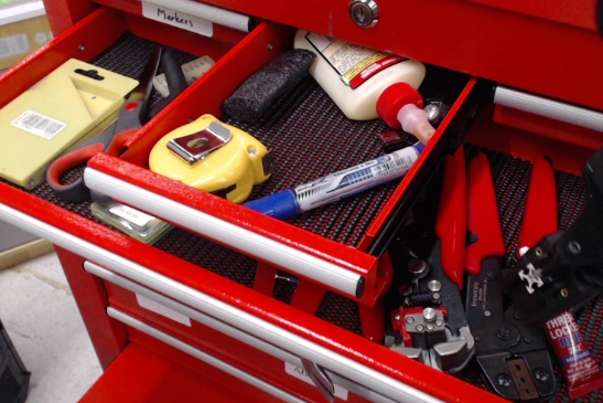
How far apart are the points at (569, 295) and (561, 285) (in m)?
0.005
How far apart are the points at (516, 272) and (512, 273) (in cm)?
0.4
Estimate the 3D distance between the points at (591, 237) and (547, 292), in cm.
3.1
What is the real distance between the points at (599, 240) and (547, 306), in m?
0.037
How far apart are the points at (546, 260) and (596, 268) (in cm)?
2.7
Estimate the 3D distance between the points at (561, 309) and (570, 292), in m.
0.014
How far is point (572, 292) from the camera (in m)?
0.268
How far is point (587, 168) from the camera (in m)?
0.285
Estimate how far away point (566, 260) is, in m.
0.256
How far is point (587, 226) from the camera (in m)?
0.266
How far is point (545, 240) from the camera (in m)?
0.276
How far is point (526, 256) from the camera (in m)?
0.288
